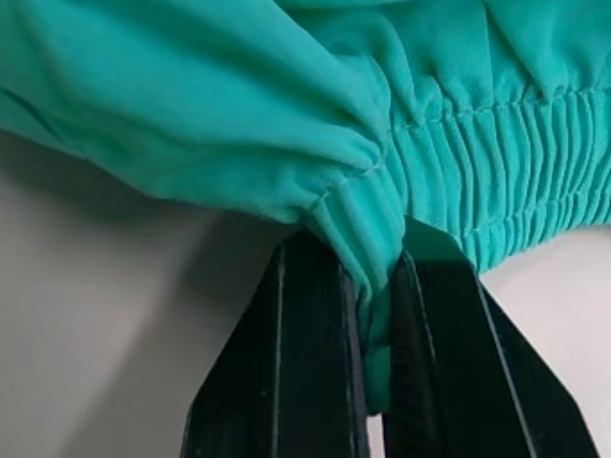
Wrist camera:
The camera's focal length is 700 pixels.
1. Point column 468, row 378 vs point column 131, row 351: is the first one nearer the camera? Reply YES or NO.
YES
2. What's the z-distance of point column 154, row 144 from the camera (inches)?
3.1 inches
3. Let me check the distance from point column 131, row 351 to point column 138, row 50. (in inches)
1.6 inches
4. Q: distance between point column 486, row 339 and point column 468, row 378 (inches)?
0.2 inches
5. what is distance of point column 280, row 9 to the camera
(in inches)
2.9 inches
6. Let me know the depth of point column 486, row 339. (in inches)
2.7 inches
